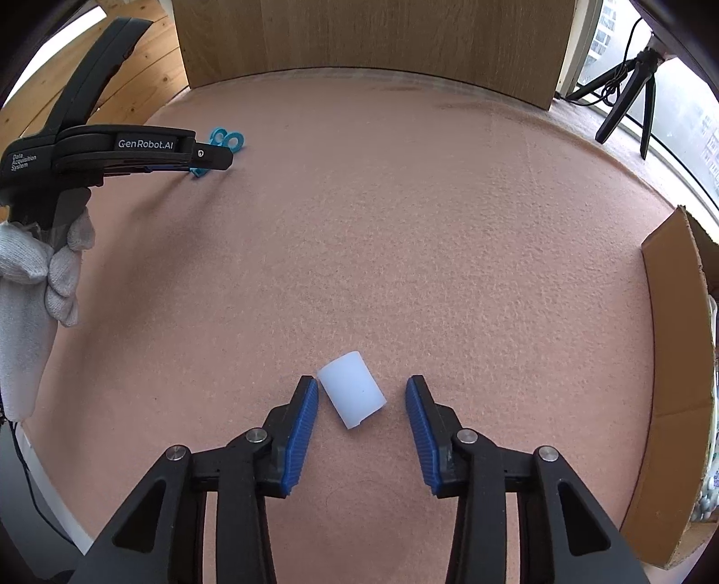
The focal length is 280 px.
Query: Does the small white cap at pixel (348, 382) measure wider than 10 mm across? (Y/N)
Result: Y
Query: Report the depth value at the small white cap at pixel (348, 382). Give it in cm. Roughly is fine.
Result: The small white cap at pixel (348, 382) lies at roughly 12 cm from the camera.
